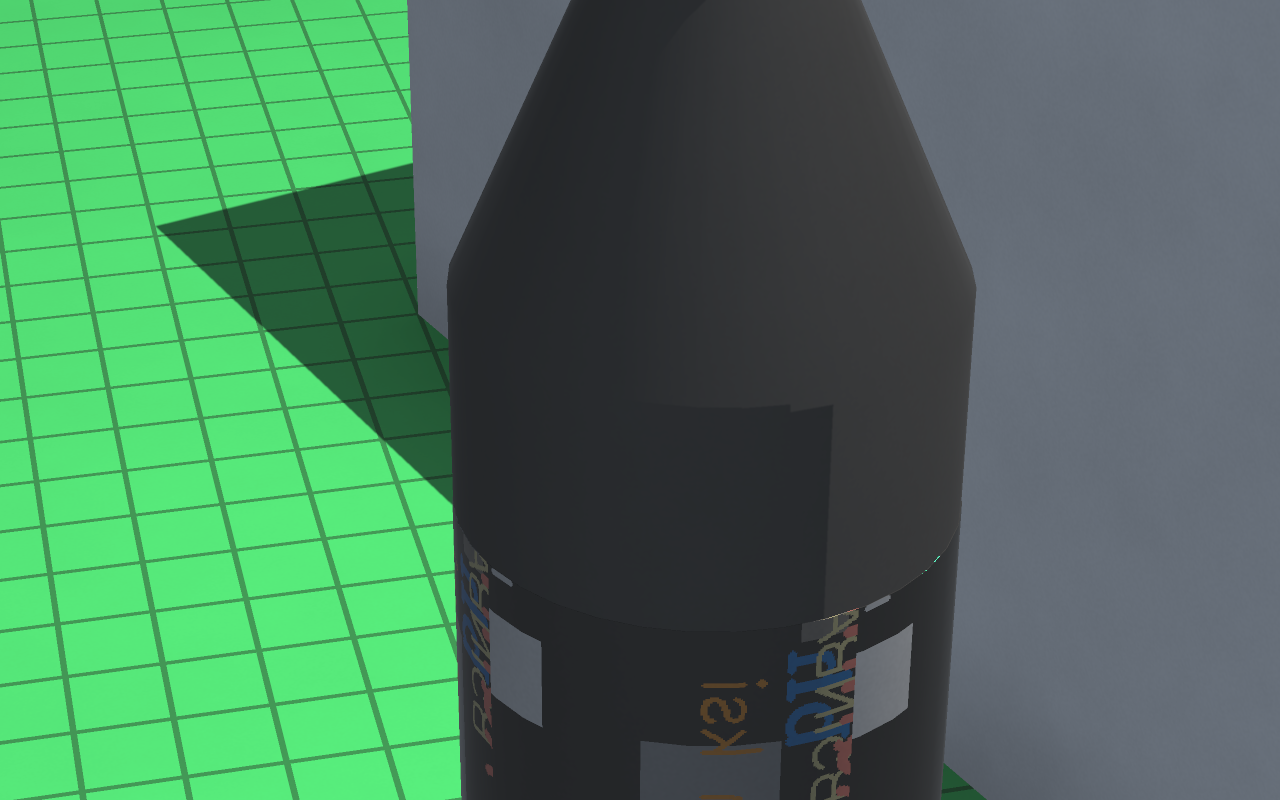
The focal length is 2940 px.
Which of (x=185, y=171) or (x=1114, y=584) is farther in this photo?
(x=185, y=171)

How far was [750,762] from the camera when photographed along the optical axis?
419 millimetres

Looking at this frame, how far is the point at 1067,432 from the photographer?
1.840 ft

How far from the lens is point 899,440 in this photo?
0.403 m

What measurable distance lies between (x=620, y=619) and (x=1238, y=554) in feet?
0.526

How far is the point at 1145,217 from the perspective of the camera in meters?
0.524

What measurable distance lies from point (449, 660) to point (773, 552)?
0.271 meters

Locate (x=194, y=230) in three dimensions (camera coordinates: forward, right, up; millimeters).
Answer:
(853, -129, 49)

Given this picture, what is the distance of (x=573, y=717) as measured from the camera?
421 millimetres

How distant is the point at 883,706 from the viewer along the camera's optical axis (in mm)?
425

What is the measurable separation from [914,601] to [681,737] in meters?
0.039

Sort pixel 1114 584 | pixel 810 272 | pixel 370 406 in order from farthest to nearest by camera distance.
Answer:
pixel 370 406
pixel 1114 584
pixel 810 272

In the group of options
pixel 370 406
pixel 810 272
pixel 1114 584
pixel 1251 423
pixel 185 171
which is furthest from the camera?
pixel 185 171

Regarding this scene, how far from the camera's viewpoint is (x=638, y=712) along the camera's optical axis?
1.363 feet

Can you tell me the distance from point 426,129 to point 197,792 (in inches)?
8.67

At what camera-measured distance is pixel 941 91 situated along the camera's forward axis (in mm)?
568

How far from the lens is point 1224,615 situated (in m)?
0.534

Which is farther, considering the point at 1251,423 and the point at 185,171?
the point at 185,171

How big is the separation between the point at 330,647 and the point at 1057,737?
17.3cm

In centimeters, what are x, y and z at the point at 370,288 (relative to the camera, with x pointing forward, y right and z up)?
(82.2, -7.5, 3.1)

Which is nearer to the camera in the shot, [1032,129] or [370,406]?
[1032,129]

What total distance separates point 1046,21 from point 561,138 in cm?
16.6

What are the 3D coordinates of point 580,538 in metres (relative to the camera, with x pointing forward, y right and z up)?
(0.405, -0.008, -0.019)
